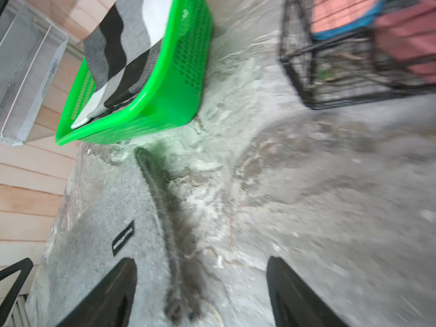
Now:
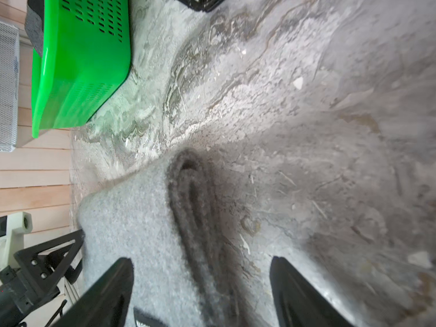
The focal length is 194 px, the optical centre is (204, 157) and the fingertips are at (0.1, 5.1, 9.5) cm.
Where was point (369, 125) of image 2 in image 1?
out of view
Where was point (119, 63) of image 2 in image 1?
[188, 111]
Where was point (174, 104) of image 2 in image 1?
[251, 173]
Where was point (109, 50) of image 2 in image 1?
[186, 99]
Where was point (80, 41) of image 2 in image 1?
[169, 87]
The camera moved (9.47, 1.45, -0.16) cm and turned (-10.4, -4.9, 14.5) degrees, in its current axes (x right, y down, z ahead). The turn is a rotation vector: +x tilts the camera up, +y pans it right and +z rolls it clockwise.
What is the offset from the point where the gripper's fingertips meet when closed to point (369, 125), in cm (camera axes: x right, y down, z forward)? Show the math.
Same point in image 1: out of view, so can't triangulate
Estimated depth: about 8.5 cm
Right of the camera = (x - centre x) * depth / focal length = (369 - 204) * 8.5 / 194 = 7.2 cm
Down from the camera = (y - centre y) * depth / focal length = (125 - 157) * 8.5 / 194 = -1.4 cm
Offset = (right, down, depth) - fingertips = (7.2, -1.4, 8.5) - (0.1, 5.1, 9.5) = (7.1, -6.5, -1.0) cm
Is that point where the fingertips would close? no
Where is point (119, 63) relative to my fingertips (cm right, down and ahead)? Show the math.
Same point in image 1: (188, 111)
Lens distortion: small
With the camera's turn undone = (188, 111) rotated by (10.4, 4.9, -14.5) degrees = (188, 76)
Parallax in x = 188 - 119 = 69 px
Pixels from centre = 188 - 204 = -16 px
Depth = (focal length * move right - pixels from centre * move ahead) / parallax = (194 * 9.47 - (-16) * (-0.16)) / 69 = (1837.18 - 2.56) / 69 = 1834.62 / 69 = 26.6 cm
Right of the camera: about -11.6 cm
Down from the camera: about -12.0 cm
Offset = (right, down, depth) - fingertips = (-11.6, -12.0, 26.6) - (0.1, 5.1, 9.5) = (-11.7, -17.1, 17.1) cm
Is that point where the fingertips would close? no
